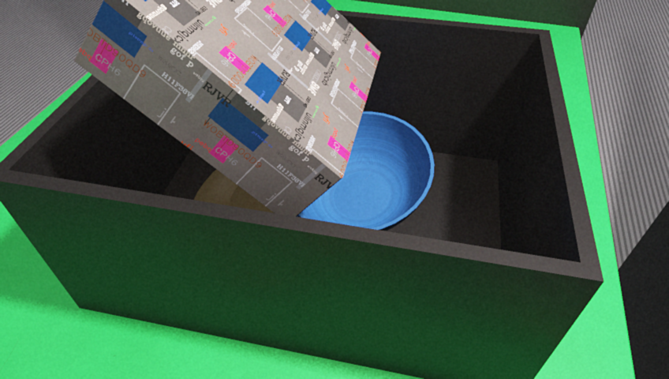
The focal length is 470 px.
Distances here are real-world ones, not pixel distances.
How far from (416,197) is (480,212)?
11.9 cm

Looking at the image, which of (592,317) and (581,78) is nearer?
(592,317)

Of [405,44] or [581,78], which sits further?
[581,78]

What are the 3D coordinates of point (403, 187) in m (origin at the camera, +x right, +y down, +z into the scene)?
(0.069, -0.002, 0.473)

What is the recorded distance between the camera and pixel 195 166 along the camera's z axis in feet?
1.90

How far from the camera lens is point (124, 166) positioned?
0.46m

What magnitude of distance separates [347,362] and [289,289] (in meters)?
0.11

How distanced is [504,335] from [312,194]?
0.16 metres

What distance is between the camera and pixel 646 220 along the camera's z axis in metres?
1.48

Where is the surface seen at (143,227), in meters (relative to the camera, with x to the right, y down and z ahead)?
(-0.131, 0.026, 0.325)

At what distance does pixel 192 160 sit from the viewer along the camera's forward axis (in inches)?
23.06

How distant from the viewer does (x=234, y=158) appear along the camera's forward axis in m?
0.31

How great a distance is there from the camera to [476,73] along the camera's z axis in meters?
0.51

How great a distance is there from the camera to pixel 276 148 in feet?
0.98

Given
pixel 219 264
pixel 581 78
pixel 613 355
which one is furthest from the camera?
pixel 581 78

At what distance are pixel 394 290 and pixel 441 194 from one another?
251 millimetres

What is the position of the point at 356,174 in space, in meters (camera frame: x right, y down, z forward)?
(0.023, -0.015, 0.497)

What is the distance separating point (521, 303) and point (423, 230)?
214 mm

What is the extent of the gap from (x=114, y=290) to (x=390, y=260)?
251 mm

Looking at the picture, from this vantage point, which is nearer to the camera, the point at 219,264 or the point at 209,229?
the point at 209,229

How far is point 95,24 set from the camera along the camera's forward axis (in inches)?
10.70

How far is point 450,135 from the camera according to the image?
573mm

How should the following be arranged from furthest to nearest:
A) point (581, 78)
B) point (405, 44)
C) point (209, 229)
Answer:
point (581, 78)
point (405, 44)
point (209, 229)
